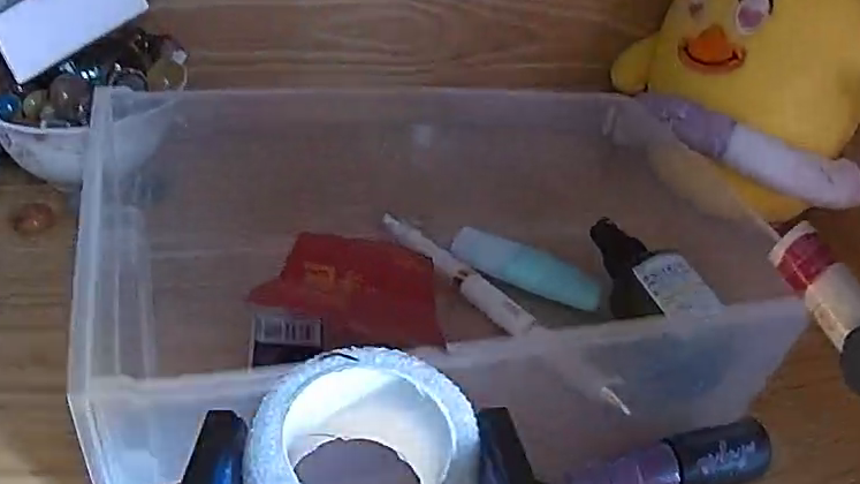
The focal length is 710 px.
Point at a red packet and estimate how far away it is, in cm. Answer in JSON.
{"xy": [370, 289], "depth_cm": 23.6}
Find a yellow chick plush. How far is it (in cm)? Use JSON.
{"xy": [760, 55], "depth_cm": 32.3}
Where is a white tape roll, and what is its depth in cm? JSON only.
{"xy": [389, 399], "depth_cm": 11.7}
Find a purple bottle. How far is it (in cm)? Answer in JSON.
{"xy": [702, 461], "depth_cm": 22.0}
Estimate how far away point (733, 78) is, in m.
0.34
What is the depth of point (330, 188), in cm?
32.4
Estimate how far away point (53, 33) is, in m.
0.29
